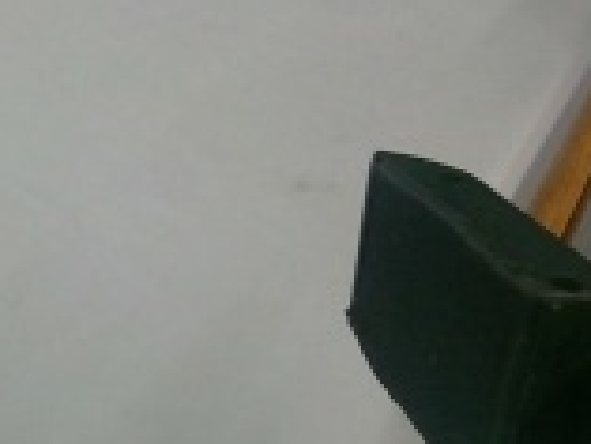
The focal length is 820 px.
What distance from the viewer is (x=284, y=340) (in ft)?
0.624

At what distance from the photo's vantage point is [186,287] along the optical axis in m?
0.195

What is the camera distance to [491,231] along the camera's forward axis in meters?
0.093

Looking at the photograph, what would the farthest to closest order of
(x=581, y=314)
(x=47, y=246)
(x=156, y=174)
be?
1. (x=156, y=174)
2. (x=47, y=246)
3. (x=581, y=314)

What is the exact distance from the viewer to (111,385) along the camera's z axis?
0.554 feet

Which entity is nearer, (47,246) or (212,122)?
(47,246)

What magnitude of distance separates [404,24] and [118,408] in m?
0.202

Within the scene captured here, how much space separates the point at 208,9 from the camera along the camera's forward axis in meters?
0.299

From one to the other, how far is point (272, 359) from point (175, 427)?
1.16 inches

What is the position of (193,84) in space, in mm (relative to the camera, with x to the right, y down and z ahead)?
(-33, -44, 261)

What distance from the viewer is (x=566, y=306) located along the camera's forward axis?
8.2 cm

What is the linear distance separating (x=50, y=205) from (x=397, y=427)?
10.0 cm

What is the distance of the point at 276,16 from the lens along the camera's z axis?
0.303 m

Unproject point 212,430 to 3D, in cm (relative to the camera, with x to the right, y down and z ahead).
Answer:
(-1.7, 4.3, 16.7)

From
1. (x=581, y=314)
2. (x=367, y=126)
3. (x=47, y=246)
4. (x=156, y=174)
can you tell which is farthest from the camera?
(x=367, y=126)

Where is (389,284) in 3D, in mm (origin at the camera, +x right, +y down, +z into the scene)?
(11, 8, 106)

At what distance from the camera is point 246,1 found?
307 mm

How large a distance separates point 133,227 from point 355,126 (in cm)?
8.6

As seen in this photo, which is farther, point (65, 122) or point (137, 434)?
point (65, 122)

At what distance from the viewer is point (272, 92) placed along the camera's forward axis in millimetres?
267

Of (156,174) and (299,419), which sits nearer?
(299,419)

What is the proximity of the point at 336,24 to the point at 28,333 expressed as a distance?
0.586 feet

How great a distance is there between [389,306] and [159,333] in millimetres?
89
